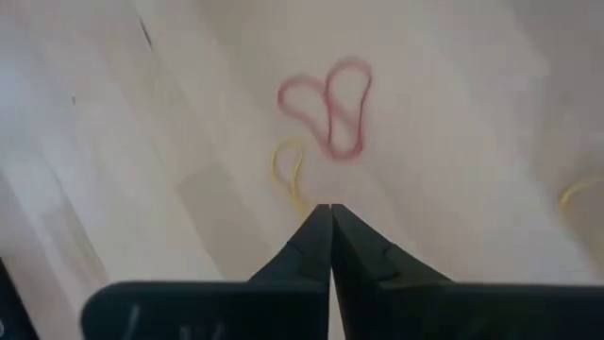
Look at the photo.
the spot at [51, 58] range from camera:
0.269 m
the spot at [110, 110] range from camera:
0.260 m
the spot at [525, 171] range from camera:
0.208 m
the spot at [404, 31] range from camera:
0.220 m
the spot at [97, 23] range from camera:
0.261 m
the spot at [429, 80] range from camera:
0.218 m
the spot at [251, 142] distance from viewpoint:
0.240 m
